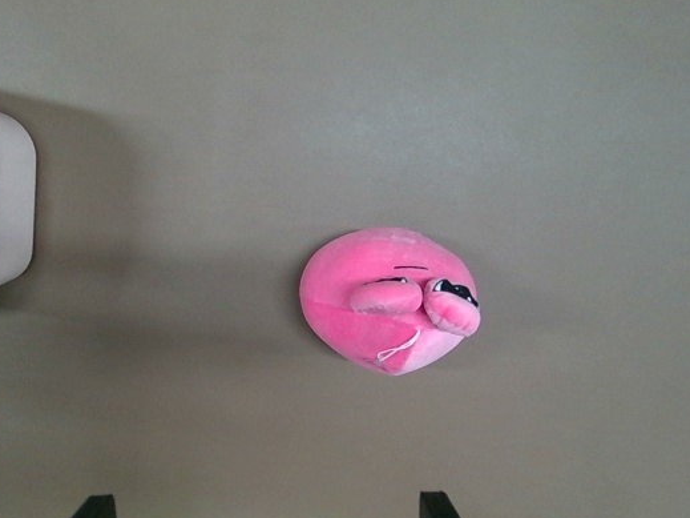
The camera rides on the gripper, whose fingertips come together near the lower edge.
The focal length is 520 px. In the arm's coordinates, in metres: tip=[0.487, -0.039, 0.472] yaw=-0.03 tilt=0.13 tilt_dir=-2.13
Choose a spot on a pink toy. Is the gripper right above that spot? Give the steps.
Pink toy: at (386, 296)
Where the gripper would land: (312, 288)
Error right in the picture ≈ 0.066 m
Error up in the picture ≈ 0.012 m
Picture right, in the arm's axes = (cos(yaw), sin(yaw)) = (cos(-0.03), sin(-0.03)) = (1.000, -0.030)
Picture up, in the arm's axes = (-sin(yaw), cos(yaw)) = (0.030, 1.000)
Move = error right × picture right + error up × picture up = 0.066 × (1.000, -0.030) + 0.012 × (0.030, 1.000) = (0.066, 0.010) m
Goal = tip + move = (0.487, -0.039) + (0.066, 0.010) = (0.553, -0.029) m
Distance to move = √(0.066² + 0.010²) = 0.067 m
Lined up (within 0.02 m)? 0.067 ≥ 0.02, so no
